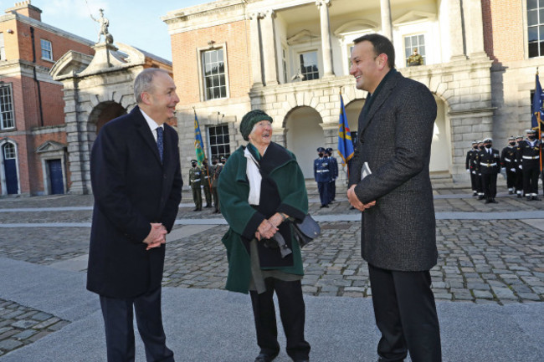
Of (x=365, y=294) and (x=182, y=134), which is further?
(x=182, y=134)

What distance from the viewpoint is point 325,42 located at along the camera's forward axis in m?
19.1

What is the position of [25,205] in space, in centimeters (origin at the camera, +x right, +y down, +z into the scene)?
(-1320, 130, 2023)

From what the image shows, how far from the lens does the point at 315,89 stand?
19.1 metres

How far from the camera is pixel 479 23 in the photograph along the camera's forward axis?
17047mm

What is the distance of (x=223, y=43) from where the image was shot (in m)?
20.8

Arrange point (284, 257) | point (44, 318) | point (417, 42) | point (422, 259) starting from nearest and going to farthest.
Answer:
point (422, 259), point (284, 257), point (44, 318), point (417, 42)

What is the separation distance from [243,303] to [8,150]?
30.0 m

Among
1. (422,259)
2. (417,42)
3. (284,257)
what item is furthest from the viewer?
(417,42)

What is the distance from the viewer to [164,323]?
12.0ft

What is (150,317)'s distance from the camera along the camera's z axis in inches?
101

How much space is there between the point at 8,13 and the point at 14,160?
10.1 meters

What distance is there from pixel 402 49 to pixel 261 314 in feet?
67.4

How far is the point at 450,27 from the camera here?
1728 centimetres

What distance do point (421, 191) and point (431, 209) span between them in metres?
0.15

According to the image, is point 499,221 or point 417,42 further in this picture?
point 417,42

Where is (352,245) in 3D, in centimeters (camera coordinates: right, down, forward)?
(146, 116, 681)

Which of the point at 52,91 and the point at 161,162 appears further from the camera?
the point at 52,91

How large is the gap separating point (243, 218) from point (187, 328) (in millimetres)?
1449

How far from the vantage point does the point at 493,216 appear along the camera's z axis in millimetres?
8617

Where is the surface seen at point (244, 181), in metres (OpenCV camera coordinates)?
(-0.21, 0.00, 2.87)

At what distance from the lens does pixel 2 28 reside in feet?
85.5

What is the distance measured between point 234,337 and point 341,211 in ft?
28.1
